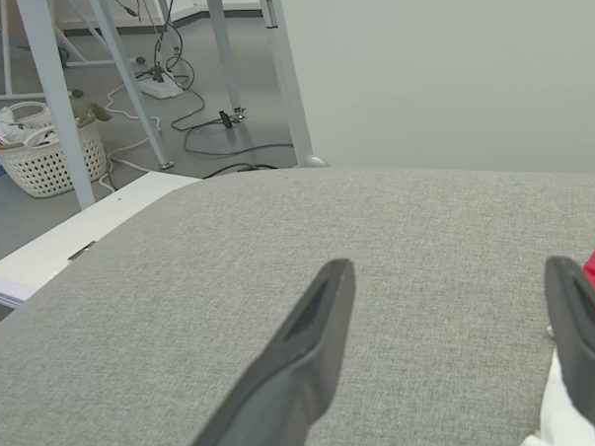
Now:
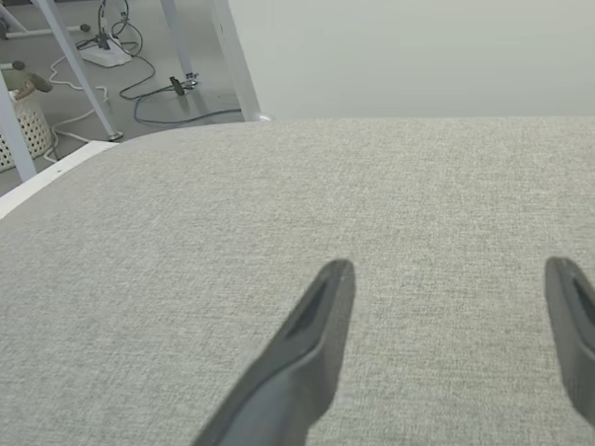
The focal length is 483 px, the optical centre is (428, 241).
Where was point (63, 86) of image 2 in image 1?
[119, 115]
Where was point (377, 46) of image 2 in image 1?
[427, 97]
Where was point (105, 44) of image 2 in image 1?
[159, 77]
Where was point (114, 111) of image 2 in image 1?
[166, 141]
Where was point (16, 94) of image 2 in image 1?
[78, 122]
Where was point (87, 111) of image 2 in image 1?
[141, 139]
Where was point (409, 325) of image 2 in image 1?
[478, 375]
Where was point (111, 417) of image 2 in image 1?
out of view
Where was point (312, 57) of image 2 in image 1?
[365, 105]
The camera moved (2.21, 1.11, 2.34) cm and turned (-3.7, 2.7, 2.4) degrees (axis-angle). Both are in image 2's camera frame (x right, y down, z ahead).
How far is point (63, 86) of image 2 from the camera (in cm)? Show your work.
Same point in image 1: (119, 115)
Lens distortion: too large to triangulate
Depth by eye ~ 150.0 cm
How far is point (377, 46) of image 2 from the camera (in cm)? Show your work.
Same point in image 1: (427, 97)
Lens distortion: small
With the camera's turn undone = (427, 97) rotated by (3.7, -2.7, -2.4) degrees = (397, 63)
Shift in x = 397 - 377 = 20 px
Pixels from centre = 397 - 428 = -31 px
Depth = (focal length * move right - pixels from centre * move ahead) / shift = (483 * 2.21 - (-31) * 2.34) / 20 = (1067.43 - (-72.54)) / 20 = 1139.97 / 20 = 57.0 cm
